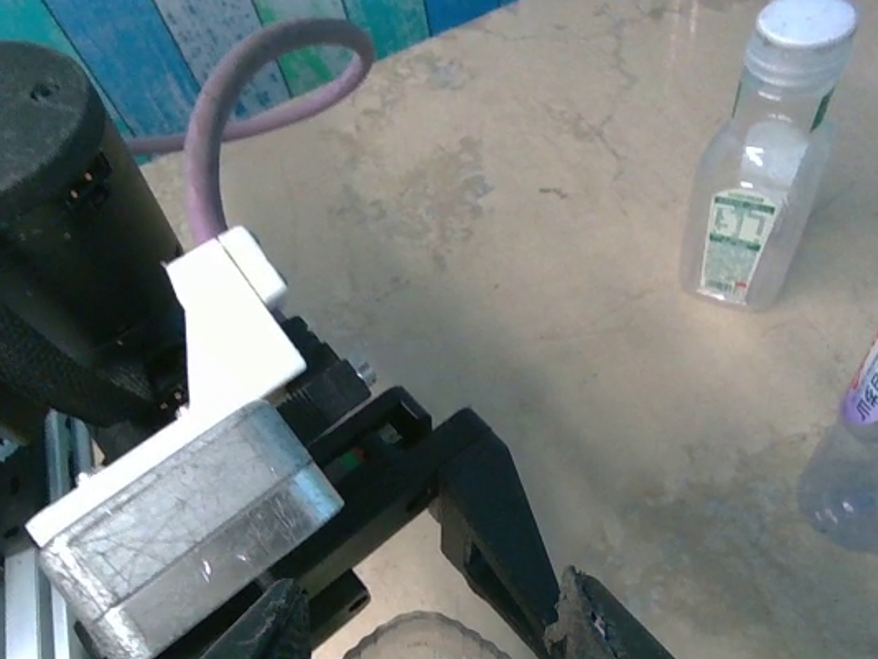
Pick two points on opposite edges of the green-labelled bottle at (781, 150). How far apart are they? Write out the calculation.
Real size ≈ 5.3 cm
Edges: (719, 131), (826, 165)
Size in pixels = √((826 − 719)² + (165 − 131)²) = 112 px
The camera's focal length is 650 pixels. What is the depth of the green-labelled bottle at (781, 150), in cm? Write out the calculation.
Depth = focal length × real size / size in pixels = 650 × 5.3 / 112 = 30.8 cm
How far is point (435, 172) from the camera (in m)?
0.51
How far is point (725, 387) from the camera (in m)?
0.36
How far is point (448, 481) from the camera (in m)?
0.17
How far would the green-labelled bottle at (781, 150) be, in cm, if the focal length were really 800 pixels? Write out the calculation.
Depth = focal length × real size / size in pixels = 800 × 5.3 / 112 = 37.9 cm
